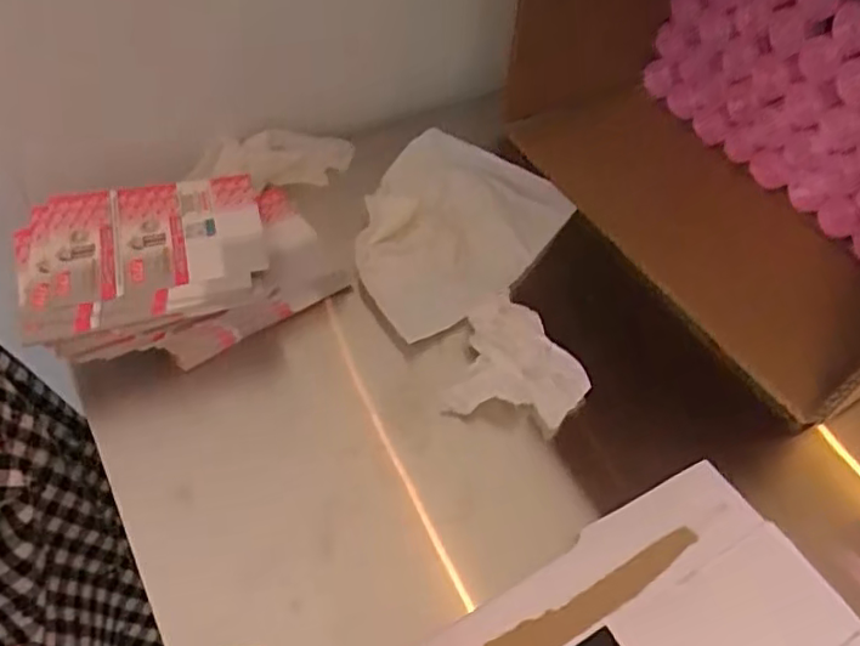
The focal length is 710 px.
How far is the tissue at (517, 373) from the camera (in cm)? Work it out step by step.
Edges: (469, 345), (590, 382)
True span ≈ 7.0 cm
Span in pixels = sqrt((590 - 469)^2 + (382 - 345)^2) = 127 px
Depth = focal length * true span / span in pixels = 710 * 7.0 / 127 = 39.1 cm
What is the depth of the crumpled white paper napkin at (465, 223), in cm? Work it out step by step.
Edges: (542, 177), (403, 340)
True span ≈ 13.8 cm
Span in pixels = sqrt((542 - 403)^2 + (340 - 177)^2) = 214 px
Depth = focal length * true span / span in pixels = 710 * 13.8 / 214 = 45.8 cm
